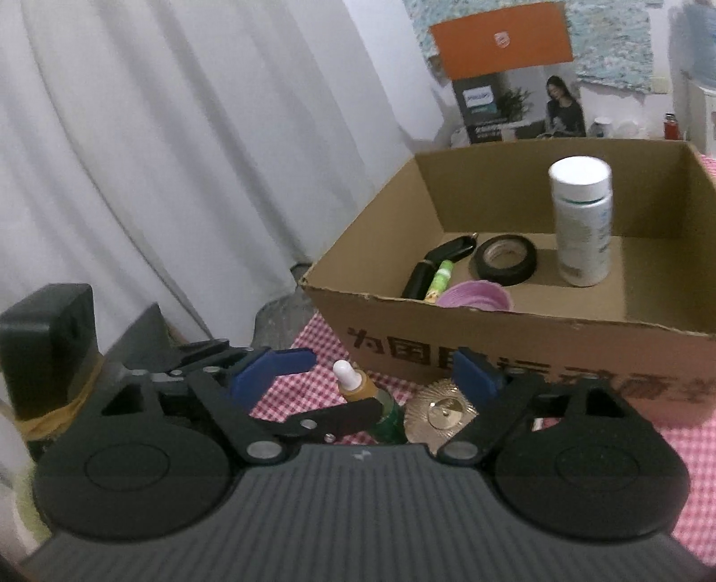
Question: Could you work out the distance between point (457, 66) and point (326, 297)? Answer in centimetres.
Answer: Looks like 103.0 centimetres.

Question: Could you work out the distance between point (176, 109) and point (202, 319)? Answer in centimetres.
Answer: Looks like 71.6 centimetres.

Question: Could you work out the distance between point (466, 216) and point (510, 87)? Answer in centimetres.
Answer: Looks like 82.9 centimetres.

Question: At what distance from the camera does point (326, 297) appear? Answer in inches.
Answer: That's 8.9 inches.

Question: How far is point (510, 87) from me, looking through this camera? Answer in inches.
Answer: Estimated at 34.7 inches.

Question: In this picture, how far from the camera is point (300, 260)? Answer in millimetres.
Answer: Point (300, 260) sits about 1386 millimetres away.

